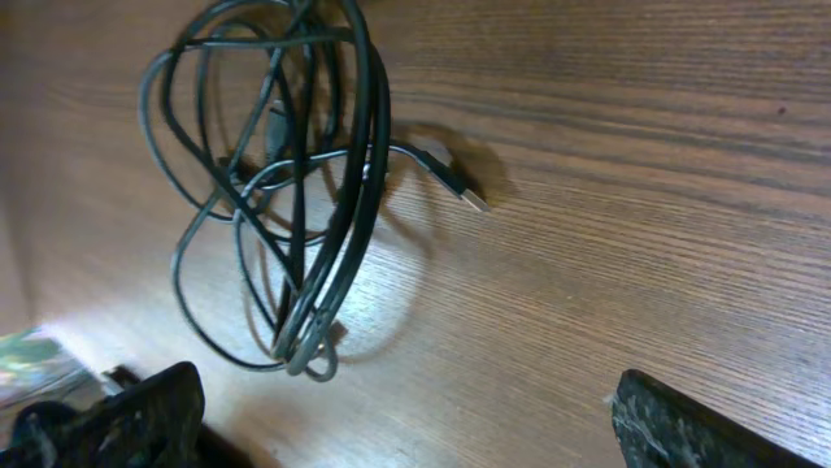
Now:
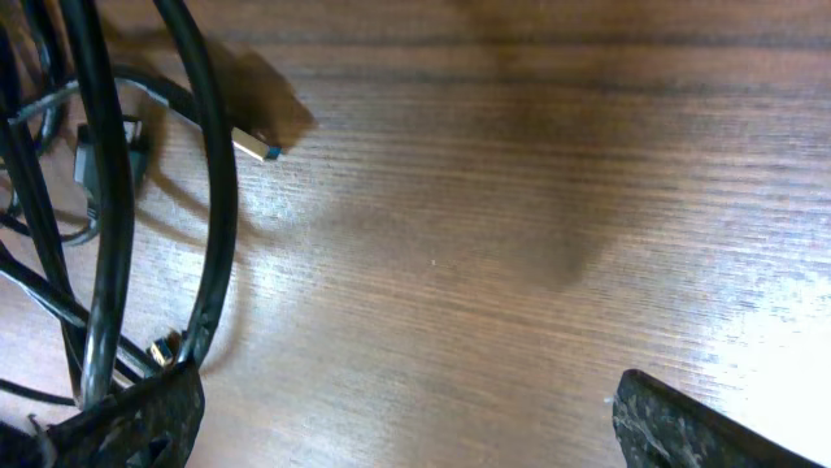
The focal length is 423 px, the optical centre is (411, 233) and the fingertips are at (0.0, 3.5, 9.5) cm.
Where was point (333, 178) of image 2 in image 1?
[510, 230]
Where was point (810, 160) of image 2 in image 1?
out of view
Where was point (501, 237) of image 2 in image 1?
[624, 286]
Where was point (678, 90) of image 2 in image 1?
[759, 210]
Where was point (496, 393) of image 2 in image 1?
[595, 406]
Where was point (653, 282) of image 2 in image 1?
[733, 335]
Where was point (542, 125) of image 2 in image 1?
[665, 217]
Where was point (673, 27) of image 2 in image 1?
[759, 175]
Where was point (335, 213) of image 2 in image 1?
[503, 253]
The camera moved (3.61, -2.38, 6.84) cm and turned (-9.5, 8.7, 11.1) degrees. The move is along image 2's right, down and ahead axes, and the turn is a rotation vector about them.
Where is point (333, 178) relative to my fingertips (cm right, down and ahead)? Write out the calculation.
Same point in image 1: (510, 230)
Lens distortion: small
Without the rotation = (510, 230) rotated by (9.5, -8.7, -11.1) degrees = (436, 147)
Disparity in x = 436 − 333 = 103 px
Pixels from centre = 436 − 411 = 25 px
Depth = (focal length × move right − pixels from centre × move ahead) ÷ disparity = (423 × 3.61 − 25 × 6.84) ÷ 103 = (1527.03 − 171) ÷ 103 = 1356.03 ÷ 103 = 13.2 cm
Right of the camera = (x − centre x) × depth ÷ focal length = (333 − 411) × 13.2 ÷ 423 = -2.4 cm
Down from the camera = (y − centre y) × depth ÷ focal length = (178 − 233) × 13.2 ÷ 423 = -1.7 cm
From the fingertips = (right, down, depth) − fingertips = (-2.4, -1.7, 13.2) − (0.0, 3.5, 9.5) = (-2.4, -5.2, 3.7) cm
Would the fingertips close on that exact spot? no
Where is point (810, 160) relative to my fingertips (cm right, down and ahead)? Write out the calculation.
Same point in image 1: out of view, so can't triangulate
Depth by eye ≈ 8.5 cm
Right of the camera = (x − centre x) × depth ÷ focal length = (810 − 411) × 8.5 ÷ 423 = 8.0 cm
Down from the camera = (y − centre y) × depth ÷ focal length = (160 − 233) × 8.5 ÷ 423 = -1.5 cm
From the fingertips = (right, down, depth) − fingertips = (8.0, -1.5, 8.5) − (0.0, 3.5, 9.5) = (8.0, -5.0, -1.0) cm
Would the fingertips close on that exact spot? no
